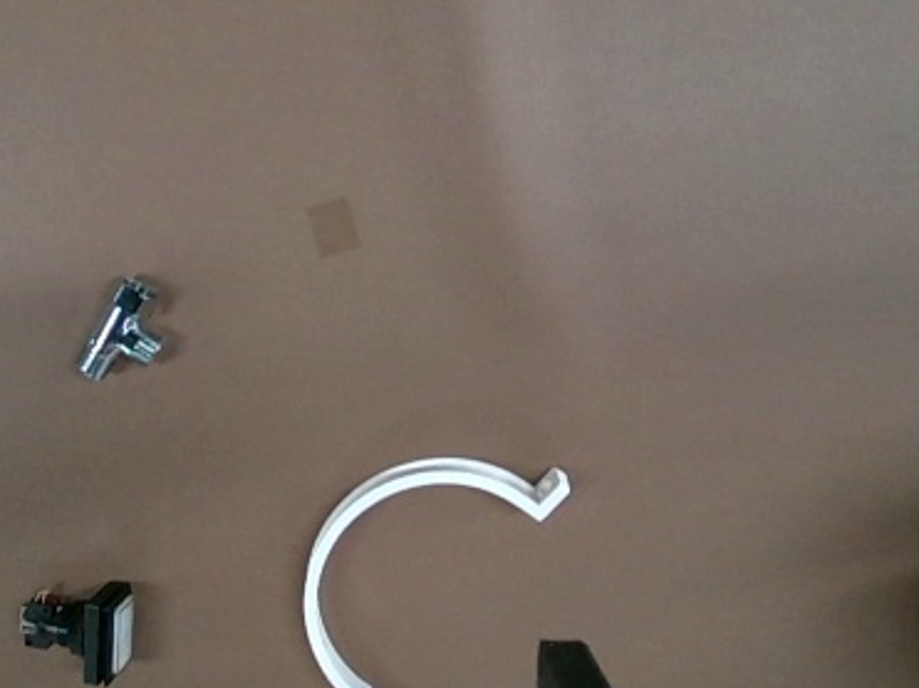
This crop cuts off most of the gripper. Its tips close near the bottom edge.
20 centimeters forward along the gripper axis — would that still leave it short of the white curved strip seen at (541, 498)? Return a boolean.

true

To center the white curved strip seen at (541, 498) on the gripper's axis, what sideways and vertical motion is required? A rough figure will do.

5 inches right, 3 inches down

